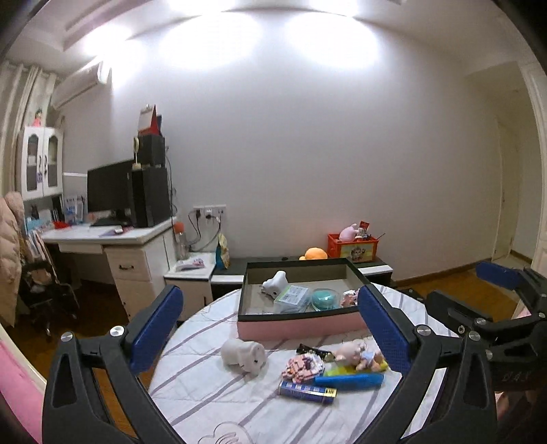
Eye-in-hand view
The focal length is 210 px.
Query: From where this photo was taken, how far away is the white plush @ (243, 354), in cm? A rough figure will do.
Result: Roughly 26 cm.
Query: What distance is pixel (357, 98) from the camera at, in cm? A rough figure will do.
Result: Roughly 131 cm.
Query: So how far away from us is pixel (304, 91) in this picture, in cm? A rough figure will do.
Result: Depth: 130 cm.
Query: Is pixel (201, 83) or pixel (351, 374) the nearer one?
Result: Pixel (351, 374) is closer to the camera.
Query: Is it pixel (323, 397) or pixel (220, 244) that's closer to the camera?
Result: Should be pixel (323, 397).
Query: Range to pixel (403, 298), in cm? A rough figure will do.
Result: That's 42 cm.
Query: How far is the white plush @ (243, 354) away from pixel (351, 374), in cm? A rough figure will do.
Result: Somewhere around 16 cm.
